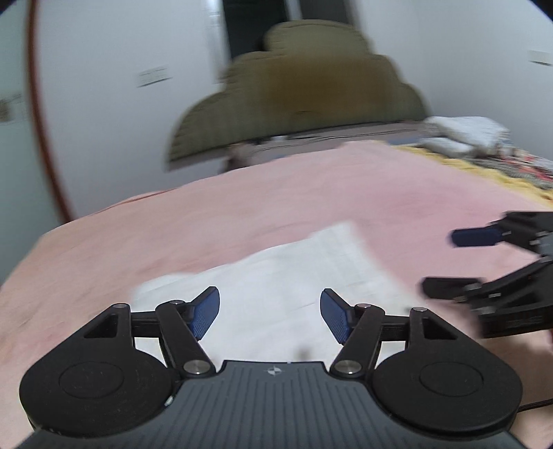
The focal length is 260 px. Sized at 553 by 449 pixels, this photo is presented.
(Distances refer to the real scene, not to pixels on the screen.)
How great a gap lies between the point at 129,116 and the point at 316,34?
134.5cm

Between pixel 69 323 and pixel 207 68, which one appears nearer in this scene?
pixel 69 323

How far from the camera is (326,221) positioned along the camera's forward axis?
0.43m

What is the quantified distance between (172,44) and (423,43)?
2113 millimetres

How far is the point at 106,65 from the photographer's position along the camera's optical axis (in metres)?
1.09

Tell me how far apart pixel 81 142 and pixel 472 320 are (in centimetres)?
185.8

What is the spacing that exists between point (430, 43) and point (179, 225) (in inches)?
99.10

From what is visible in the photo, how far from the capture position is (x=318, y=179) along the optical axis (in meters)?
0.62

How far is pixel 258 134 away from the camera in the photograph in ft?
5.11

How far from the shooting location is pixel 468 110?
1558mm

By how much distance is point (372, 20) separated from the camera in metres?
1.44

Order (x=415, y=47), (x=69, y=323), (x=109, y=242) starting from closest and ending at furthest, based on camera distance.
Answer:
1. (x=69, y=323)
2. (x=109, y=242)
3. (x=415, y=47)

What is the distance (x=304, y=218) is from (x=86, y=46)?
1744 millimetres

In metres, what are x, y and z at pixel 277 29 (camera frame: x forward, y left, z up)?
(1.307, -0.037, 1.313)

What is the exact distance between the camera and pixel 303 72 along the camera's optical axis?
4.825 ft

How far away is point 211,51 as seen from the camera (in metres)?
1.30

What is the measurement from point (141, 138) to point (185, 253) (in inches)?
51.43

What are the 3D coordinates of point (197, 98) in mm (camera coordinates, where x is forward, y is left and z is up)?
(1387, 452, 808)

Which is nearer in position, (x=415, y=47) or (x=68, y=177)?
(x=68, y=177)

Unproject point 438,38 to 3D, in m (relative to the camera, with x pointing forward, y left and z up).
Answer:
(1.395, -1.431, 1.658)

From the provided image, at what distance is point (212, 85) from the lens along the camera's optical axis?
54.53 inches

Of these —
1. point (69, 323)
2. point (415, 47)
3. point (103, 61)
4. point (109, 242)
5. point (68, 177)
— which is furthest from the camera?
point (415, 47)

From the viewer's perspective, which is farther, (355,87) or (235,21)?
(355,87)
